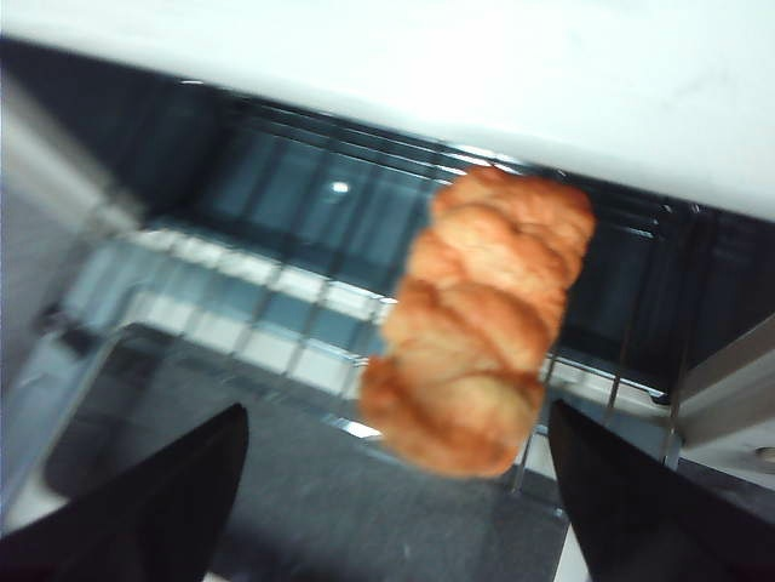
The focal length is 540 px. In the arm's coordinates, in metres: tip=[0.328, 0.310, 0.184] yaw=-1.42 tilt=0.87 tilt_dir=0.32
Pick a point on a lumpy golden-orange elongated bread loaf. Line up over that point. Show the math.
Lumpy golden-orange elongated bread loaf: at (453, 397)
Going straight down, the gripper lands at: (423, 452)
Error right in the image ≈ 0.009 m
Error up in the image ≈ 0.015 m
Image right, in the arm's axes = (cos(yaw), sin(yaw)) = (cos(-1.42), sin(-1.42)) = (0.150, -0.989)
Image up, in the arm's axes = (-sin(yaw), cos(yaw)) = (0.989, 0.150)
Move = error right × image right + error up × image up = 0.009 × (0.150, -0.989) + 0.015 × (0.989, 0.150) = (0.016, -0.007) m
Goal = tip + move = (0.328, 0.310) + (0.016, -0.007) = (0.344, 0.303) m
Distance to move = √(0.016² + (-0.007)²) = 0.017 m
Lined up before moving (within 0.02 m)? 0.017 < 0.02, so yes
